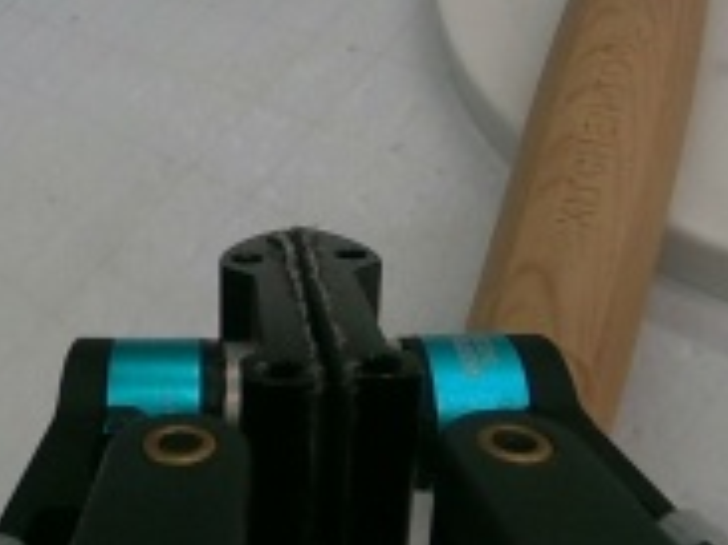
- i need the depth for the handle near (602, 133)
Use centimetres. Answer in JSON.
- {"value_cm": 13.9}
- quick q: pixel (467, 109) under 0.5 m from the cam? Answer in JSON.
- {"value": true}
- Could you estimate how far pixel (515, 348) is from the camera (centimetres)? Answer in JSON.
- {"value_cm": 8.8}
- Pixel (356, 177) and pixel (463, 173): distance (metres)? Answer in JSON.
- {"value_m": 0.022}
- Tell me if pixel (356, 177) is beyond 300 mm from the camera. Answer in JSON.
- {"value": false}
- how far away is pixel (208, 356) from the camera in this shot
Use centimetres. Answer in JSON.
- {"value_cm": 8.5}
